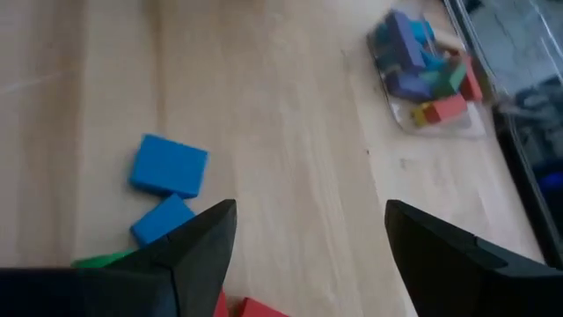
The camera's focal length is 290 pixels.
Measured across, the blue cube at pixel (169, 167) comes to 1.5 in.
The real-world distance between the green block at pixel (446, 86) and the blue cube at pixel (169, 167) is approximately 13.0 in.
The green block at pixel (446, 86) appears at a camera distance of 13.5 in.
